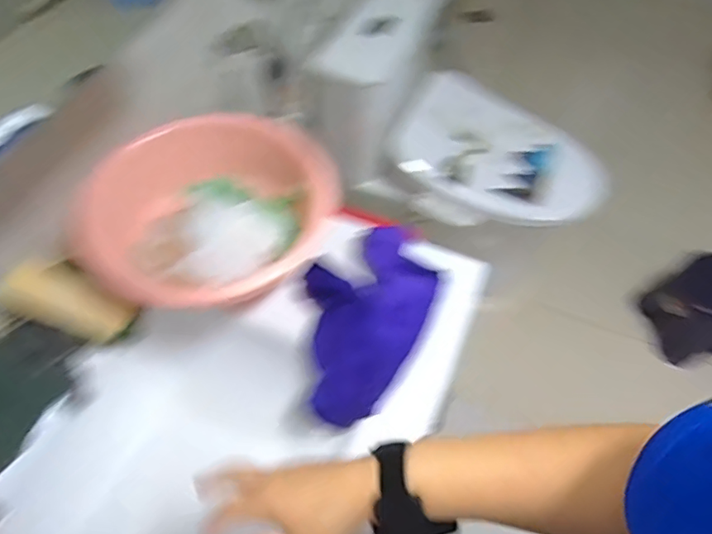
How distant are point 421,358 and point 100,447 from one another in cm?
37.3

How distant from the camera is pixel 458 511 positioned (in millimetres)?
394

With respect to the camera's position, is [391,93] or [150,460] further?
[391,93]

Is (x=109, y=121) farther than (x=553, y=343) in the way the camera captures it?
No

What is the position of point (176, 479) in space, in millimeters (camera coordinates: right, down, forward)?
(-209, 247, 643)

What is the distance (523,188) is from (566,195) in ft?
0.363

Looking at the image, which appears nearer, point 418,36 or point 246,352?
point 246,352

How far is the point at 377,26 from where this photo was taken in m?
1.298

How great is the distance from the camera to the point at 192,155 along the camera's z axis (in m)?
0.704

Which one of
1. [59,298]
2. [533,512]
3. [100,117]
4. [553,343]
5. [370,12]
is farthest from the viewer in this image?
[553,343]

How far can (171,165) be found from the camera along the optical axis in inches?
27.68

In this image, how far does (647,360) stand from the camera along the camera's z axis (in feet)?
4.928

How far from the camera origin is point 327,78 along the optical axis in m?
1.215

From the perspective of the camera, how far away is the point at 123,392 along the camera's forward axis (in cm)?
63.3

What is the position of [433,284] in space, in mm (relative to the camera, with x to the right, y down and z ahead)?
(96, 22, 684)

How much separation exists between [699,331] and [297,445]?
1279 millimetres

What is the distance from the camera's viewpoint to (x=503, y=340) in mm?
1565

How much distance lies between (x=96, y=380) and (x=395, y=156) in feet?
3.098

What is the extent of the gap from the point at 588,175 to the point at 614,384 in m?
0.574

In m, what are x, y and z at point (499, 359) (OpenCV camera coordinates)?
(0.408, 0.263, 1.572)

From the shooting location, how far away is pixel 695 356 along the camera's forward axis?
153.9cm

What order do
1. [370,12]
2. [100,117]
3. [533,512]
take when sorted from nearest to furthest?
1. [533,512]
2. [100,117]
3. [370,12]

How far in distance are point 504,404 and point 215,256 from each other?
1.177 metres
